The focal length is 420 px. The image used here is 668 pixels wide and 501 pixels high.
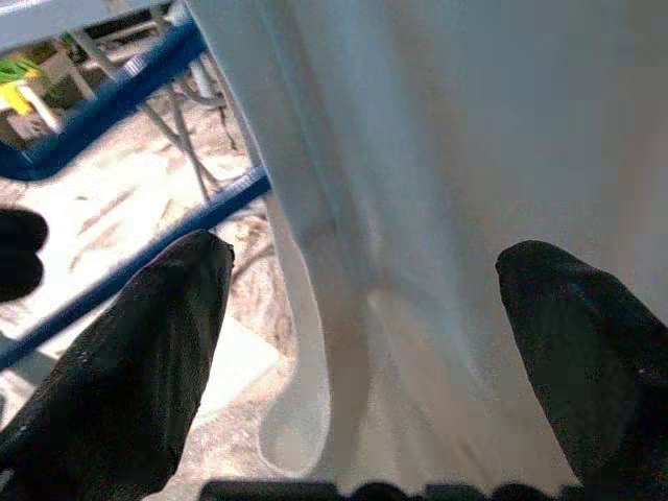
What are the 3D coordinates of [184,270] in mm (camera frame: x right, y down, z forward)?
(-27, 5, 77)

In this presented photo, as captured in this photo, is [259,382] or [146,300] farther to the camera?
[259,382]

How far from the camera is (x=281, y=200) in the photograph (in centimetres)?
12.6

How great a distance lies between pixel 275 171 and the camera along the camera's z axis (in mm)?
123

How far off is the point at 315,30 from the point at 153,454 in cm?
10.7

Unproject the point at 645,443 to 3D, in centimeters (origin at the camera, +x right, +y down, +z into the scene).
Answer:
(4.4, 2.8, 6.0)

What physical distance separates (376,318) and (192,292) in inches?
3.88

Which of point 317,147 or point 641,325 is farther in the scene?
point 317,147

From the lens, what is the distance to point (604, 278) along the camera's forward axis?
0.076 metres

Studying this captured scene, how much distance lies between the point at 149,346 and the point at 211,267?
2.4 centimetres

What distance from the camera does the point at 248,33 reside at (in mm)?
111

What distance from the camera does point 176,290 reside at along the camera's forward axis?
0.072m

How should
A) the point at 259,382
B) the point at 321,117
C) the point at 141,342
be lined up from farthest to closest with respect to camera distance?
1. the point at 259,382
2. the point at 321,117
3. the point at 141,342

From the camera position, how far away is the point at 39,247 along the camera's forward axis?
0.146 metres

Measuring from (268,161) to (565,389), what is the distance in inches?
3.55

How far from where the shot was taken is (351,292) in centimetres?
15.4

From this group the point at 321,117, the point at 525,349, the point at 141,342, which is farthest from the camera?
the point at 321,117

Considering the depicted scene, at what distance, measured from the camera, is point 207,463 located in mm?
811

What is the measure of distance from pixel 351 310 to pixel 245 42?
0.095 m

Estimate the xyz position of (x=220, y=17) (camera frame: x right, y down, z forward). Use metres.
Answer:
(-0.028, -0.057, 0.106)

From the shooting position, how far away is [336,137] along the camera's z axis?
0.424 feet

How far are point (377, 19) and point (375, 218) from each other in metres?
0.059

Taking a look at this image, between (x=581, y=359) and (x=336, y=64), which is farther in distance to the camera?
(x=336, y=64)
